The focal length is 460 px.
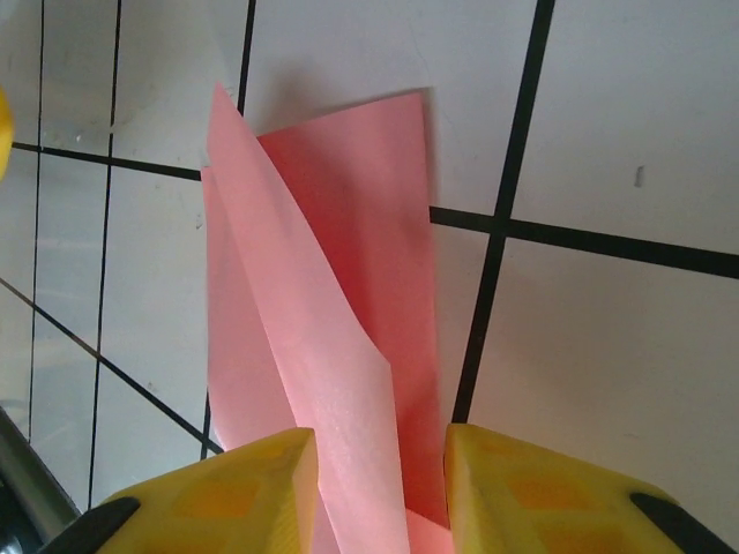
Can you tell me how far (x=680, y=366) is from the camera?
3.21 inches

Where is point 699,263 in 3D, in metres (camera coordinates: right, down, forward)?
(0.058, -0.003, 0.079)

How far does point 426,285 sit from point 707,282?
0.185ft

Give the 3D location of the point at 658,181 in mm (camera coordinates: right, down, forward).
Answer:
(53, -18, 82)

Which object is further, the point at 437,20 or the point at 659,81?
the point at 437,20

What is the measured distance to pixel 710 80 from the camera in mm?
77

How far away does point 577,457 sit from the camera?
0.093m

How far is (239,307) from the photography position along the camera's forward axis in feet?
0.523

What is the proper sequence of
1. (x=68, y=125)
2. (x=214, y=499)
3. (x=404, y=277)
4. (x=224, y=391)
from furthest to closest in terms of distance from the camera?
(x=68, y=125) > (x=224, y=391) > (x=404, y=277) > (x=214, y=499)

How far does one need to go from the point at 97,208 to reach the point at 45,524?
0.710 feet

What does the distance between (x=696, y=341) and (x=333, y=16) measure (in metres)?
0.120

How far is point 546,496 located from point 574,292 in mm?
40

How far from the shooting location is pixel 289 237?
0.432 ft

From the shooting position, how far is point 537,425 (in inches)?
3.85

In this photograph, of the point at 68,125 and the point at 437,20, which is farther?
the point at 68,125

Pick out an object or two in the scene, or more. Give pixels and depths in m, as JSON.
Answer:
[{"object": "plane", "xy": [348, 290], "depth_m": 0.126}]

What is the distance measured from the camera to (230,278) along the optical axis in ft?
0.532

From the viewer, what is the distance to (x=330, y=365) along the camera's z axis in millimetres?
123
